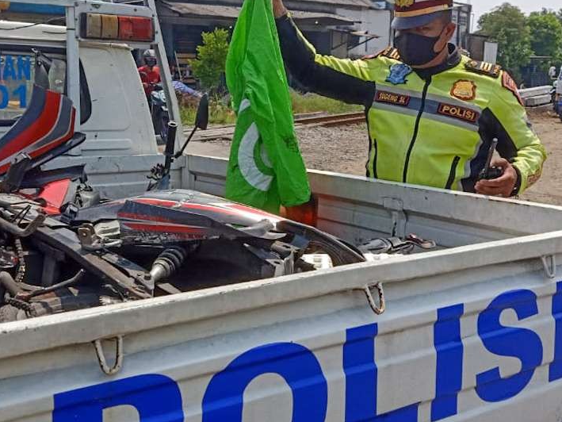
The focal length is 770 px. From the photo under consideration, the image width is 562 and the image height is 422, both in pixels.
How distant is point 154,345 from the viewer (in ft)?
5.33

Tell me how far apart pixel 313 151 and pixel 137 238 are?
12.1 m

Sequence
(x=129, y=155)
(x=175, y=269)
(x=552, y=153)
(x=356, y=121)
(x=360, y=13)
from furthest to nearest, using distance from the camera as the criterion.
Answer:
(x=360, y=13), (x=356, y=121), (x=552, y=153), (x=129, y=155), (x=175, y=269)

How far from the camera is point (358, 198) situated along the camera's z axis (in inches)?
137

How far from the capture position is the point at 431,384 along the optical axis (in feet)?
6.93

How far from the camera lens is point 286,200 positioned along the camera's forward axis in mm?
3365

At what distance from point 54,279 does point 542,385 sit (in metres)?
1.55

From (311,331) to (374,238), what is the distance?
1613mm

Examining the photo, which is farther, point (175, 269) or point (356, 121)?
point (356, 121)

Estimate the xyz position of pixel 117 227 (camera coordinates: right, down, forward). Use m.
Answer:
(-0.56, 0.06, 2.61)

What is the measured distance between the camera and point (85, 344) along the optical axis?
5.07 feet

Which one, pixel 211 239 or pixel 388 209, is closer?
pixel 211 239

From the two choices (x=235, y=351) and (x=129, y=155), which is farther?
(x=129, y=155)

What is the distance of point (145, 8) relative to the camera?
13.5 feet

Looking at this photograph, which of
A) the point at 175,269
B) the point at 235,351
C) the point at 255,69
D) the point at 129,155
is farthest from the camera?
the point at 129,155

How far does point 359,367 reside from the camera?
195cm

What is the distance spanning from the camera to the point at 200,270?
2684 millimetres

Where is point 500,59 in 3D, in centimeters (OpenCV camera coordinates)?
(1187, -821, 4258)

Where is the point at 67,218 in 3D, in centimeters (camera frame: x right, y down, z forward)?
(-74, 3, 265)

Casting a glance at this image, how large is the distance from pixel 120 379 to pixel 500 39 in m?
45.2

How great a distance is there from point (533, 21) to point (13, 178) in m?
51.4

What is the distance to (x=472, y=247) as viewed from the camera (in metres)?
2.21

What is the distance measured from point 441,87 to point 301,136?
1287cm
